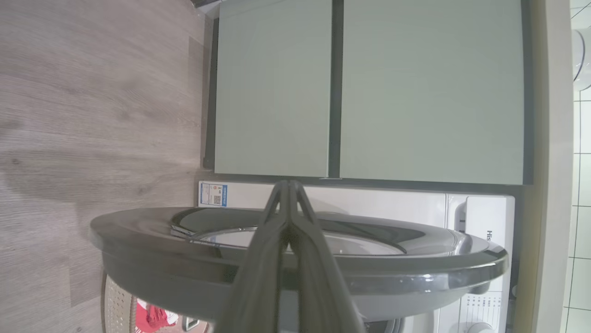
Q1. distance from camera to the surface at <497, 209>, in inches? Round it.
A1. Around 18in.

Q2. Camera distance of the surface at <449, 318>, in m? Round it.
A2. Around 0.49m.

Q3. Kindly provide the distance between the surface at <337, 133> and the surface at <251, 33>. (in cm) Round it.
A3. Around 36cm.

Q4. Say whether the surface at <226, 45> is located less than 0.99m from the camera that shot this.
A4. Yes.

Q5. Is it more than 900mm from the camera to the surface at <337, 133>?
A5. No.

